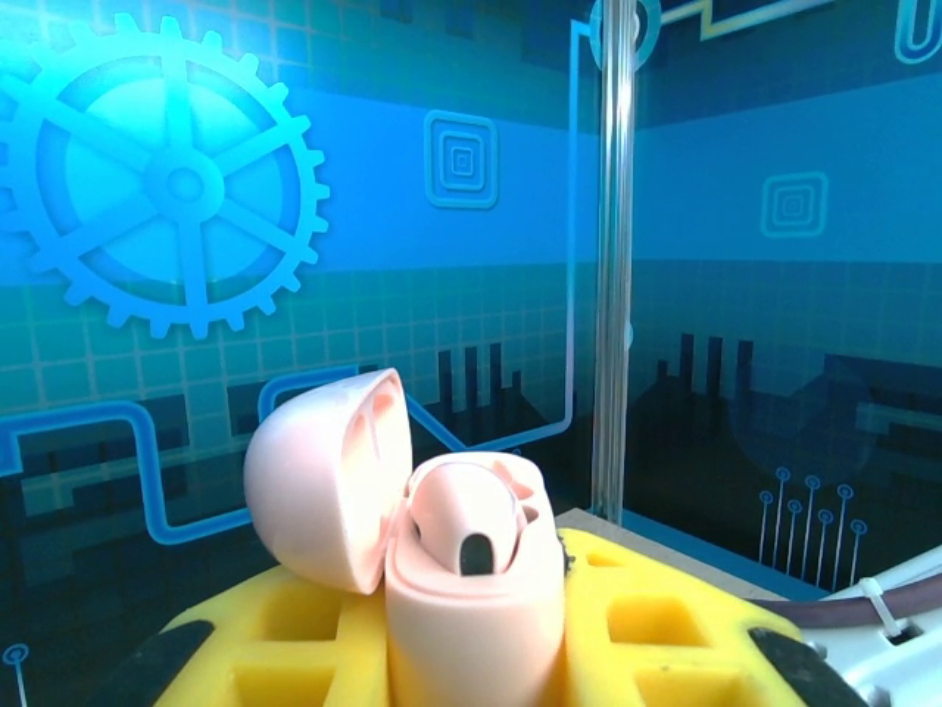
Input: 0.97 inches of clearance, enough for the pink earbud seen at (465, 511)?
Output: Yes
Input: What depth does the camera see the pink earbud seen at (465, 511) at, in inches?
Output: Roughly 2.5 inches
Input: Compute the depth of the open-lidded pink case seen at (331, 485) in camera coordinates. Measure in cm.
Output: Roughly 6.3 centimeters
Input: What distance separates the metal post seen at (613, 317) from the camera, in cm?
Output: Roughly 90.7 centimeters
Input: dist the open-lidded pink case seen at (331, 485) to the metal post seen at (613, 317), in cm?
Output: Roughly 88.0 centimeters
